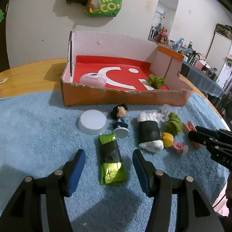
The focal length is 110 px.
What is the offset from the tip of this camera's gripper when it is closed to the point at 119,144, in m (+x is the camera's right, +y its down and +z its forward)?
(0.014, -0.007, 0.010)

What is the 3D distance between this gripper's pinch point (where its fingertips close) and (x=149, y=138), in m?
0.055

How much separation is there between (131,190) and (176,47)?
1507mm

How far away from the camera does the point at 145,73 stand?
330 mm

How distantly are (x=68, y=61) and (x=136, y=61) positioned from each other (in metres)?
0.237

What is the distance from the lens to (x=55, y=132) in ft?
0.424

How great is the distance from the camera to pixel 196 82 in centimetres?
84.3

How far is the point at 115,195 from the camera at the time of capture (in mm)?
93

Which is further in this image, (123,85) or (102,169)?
(123,85)

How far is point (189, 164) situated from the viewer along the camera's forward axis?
5.23 inches

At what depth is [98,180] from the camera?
101 millimetres

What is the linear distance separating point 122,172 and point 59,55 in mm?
1337

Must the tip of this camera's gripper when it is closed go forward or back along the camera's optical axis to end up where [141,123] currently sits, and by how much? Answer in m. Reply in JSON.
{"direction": "forward", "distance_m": 0.024}

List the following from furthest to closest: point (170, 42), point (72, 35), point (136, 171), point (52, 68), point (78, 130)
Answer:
point (170, 42) → point (52, 68) → point (72, 35) → point (78, 130) → point (136, 171)

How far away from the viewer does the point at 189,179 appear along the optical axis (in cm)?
6.1

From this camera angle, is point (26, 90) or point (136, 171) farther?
point (26, 90)

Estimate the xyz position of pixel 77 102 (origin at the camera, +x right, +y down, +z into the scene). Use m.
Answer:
(-0.060, -0.023, 0.163)

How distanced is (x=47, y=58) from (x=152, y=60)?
1.207 metres

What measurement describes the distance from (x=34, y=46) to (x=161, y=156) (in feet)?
4.731

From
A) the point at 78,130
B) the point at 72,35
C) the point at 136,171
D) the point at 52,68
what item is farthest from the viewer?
the point at 52,68

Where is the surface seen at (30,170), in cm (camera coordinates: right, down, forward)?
(-9.8, 6.1, 8.6)

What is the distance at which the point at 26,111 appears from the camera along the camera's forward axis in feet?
0.459

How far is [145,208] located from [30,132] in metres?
0.176

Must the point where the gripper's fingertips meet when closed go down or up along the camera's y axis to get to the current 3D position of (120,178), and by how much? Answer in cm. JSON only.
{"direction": "down", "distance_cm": 2.1}

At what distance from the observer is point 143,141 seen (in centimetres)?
13.5

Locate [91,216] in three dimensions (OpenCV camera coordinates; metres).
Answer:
(-0.022, 0.098, 0.071)

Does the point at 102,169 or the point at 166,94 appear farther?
the point at 166,94
